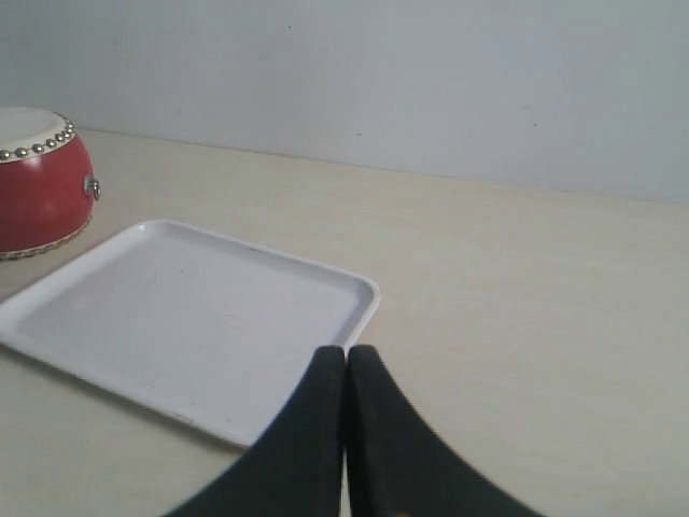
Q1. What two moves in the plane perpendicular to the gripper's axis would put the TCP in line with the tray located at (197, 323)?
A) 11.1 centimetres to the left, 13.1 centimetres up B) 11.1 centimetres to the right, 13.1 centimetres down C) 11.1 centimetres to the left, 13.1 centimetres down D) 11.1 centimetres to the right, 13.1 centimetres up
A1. C) 11.1 centimetres to the left, 13.1 centimetres down

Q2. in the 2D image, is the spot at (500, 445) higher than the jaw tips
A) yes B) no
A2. B) no

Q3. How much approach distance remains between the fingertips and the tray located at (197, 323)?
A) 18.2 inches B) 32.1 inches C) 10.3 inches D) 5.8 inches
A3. C) 10.3 inches

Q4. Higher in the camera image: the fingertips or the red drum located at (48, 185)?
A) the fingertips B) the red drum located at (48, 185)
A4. B) the red drum located at (48, 185)

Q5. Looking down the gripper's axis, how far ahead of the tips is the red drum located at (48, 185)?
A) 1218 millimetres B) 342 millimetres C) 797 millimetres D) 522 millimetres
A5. B) 342 millimetres

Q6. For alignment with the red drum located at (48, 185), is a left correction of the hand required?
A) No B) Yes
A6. B) Yes

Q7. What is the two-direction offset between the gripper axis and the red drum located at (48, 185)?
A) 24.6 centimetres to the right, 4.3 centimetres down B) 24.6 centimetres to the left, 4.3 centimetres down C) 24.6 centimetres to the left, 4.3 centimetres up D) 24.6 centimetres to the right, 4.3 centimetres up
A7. B) 24.6 centimetres to the left, 4.3 centimetres down

